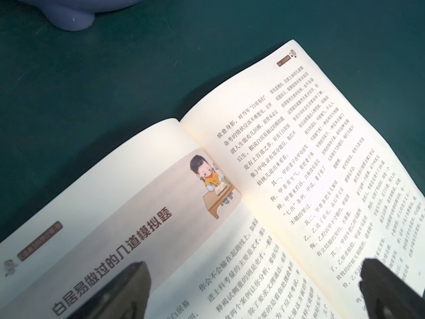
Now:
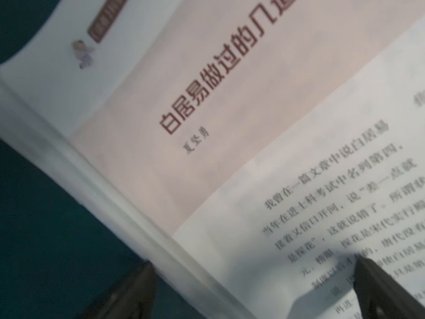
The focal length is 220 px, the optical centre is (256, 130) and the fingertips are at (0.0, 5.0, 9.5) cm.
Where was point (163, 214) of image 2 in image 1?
out of view
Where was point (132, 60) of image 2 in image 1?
[43, 268]
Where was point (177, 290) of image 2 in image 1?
out of view
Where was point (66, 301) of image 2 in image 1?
out of view
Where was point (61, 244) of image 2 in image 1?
out of view
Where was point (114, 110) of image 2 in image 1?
[22, 301]
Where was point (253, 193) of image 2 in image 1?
out of view
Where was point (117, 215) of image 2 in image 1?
out of view
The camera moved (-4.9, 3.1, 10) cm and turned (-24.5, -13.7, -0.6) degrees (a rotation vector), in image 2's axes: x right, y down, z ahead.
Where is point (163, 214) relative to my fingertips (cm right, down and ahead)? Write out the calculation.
Match in image 1: out of view, so can't triangulate
Estimated depth ≈ 9.3 cm
Right of the camera ≈ -3.9 cm
Down from the camera ≈ 3.3 cm
From the fingertips = (right, down, depth) - fingertips = (-3.9, 3.3, 9.3) - (0.0, 5.0, 9.5) = (-3.9, -1.7, -0.2) cm
If I closed now, would that point be between the fingertips? maybe
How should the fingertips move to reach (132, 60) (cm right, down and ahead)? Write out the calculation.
Match in image 1: (43, 268)
Lens distortion: small, but non-square pixels can throw off triangulation
Estimated depth ≈ 7.5 cm
Right of the camera ≈ -4.2 cm
Down from the camera ≈ -2.2 cm
From the fingertips = (right, down, depth) - fingertips = (-4.2, -2.2, 7.5) - (0.0, 5.0, 9.5) = (-4.2, -7.2, -2.0) cm
If I closed now, would that point be between the fingertips? no
